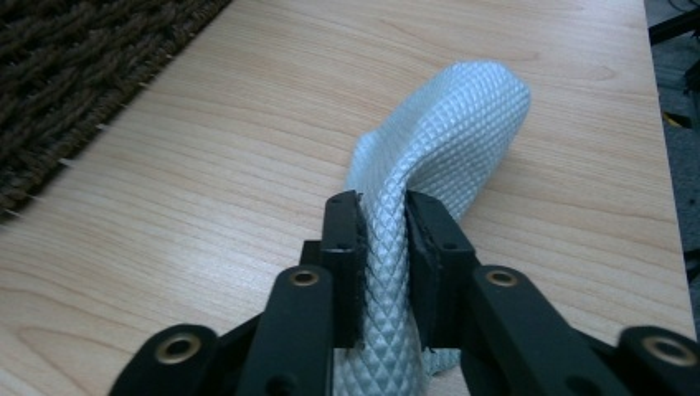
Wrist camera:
> Camera distance of the point at column 360, row 330? Answer in inches. Just the number.
3.2
> I'd like the distance from the camera to the cloth near column 453, row 124. Answer in inches. Just the number.
4.2
> distance from camera to the point at column 146, row 315? Answer in inches. Just the number.
5.2
> Who is nearer to the camera, the point at column 633, row 73 or the point at column 274, row 185?
point at column 274, row 185
